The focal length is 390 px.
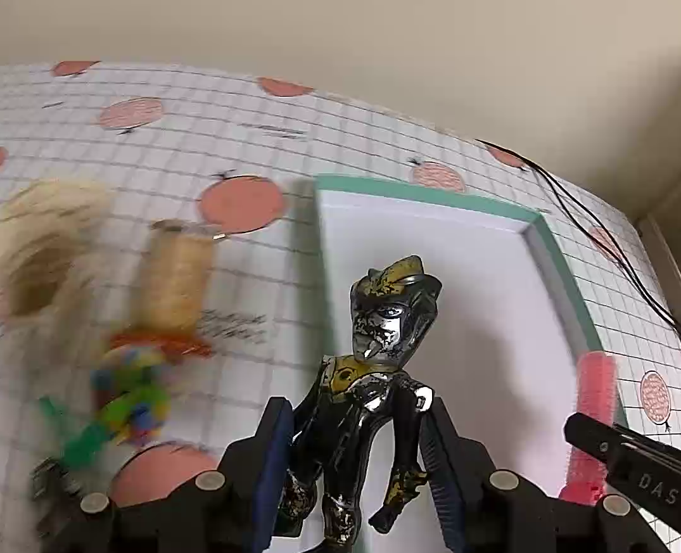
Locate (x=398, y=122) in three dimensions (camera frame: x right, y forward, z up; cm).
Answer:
(6.7, 43.7, 18.5)

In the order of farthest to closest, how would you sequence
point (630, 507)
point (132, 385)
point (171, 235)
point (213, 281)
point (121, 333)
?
point (213, 281)
point (171, 235)
point (121, 333)
point (132, 385)
point (630, 507)

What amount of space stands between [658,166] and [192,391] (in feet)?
2.439

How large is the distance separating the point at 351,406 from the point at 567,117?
1.851 ft

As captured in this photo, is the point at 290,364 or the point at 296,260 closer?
the point at 290,364

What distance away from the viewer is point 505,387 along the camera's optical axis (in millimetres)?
259

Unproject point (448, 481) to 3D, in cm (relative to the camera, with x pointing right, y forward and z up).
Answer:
(2.4, 7.6, -4.6)

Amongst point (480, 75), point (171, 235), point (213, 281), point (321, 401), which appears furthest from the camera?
point (480, 75)

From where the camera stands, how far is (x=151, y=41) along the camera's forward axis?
409 mm

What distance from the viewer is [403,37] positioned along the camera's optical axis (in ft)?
1.378

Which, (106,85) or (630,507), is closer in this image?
(630,507)

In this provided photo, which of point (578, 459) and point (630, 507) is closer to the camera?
point (630, 507)

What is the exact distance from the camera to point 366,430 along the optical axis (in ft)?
0.339

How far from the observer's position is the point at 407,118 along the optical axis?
45.0 centimetres

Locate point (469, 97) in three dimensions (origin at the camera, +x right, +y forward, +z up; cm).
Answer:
(17.3, 47.5, 24.8)

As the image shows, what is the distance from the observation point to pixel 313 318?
255mm

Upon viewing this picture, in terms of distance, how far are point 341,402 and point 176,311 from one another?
0.129 m

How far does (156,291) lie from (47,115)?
1.009 feet

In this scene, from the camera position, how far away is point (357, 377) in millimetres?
110

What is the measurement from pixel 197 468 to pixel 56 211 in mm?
177

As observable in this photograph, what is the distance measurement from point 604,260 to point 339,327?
0.373 m

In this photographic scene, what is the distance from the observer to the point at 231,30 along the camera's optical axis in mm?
414

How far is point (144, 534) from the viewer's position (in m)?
0.060
